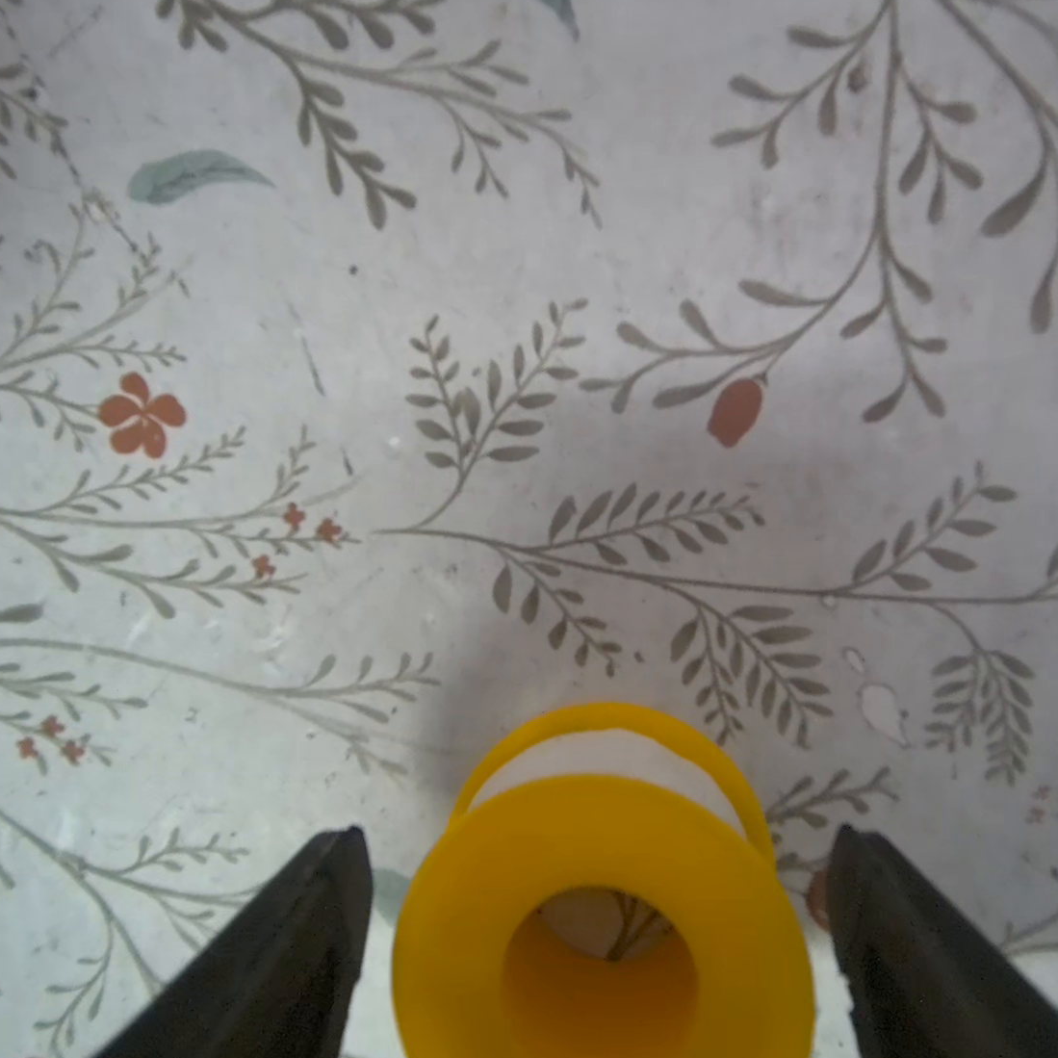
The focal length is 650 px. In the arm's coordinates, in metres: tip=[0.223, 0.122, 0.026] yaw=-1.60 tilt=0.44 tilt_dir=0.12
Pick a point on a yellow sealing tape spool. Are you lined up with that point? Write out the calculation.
Yellow sealing tape spool: at (523, 1017)
Where the gripper would land: (605, 815)
Error right in the image ≈ -0.010 m
Error up in the image ≈ -0.015 m
Image right, in the arm's axes = (cos(yaw), sin(yaw)) = (cos(-1.60), sin(-1.60)) = (-0.029, -1.000)
Image up, in the arm's axes = (-sin(yaw), cos(yaw)) = (1.000, -0.029)
Move = error right * image right + error up * image up = -0.010 * (-0.029, -1.000) + (-0.015) * (1.000, -0.029) = (-0.015, 0.010) m
New position = tip + move = (0.223, 0.122) + (-0.015, 0.010) = (0.208, 0.132) m
Distance to move = sqrt((-0.015)^2 + 0.010^2) = 0.018 m
Lined up (within 0.02 m)? 0.018 < 0.02, so yes
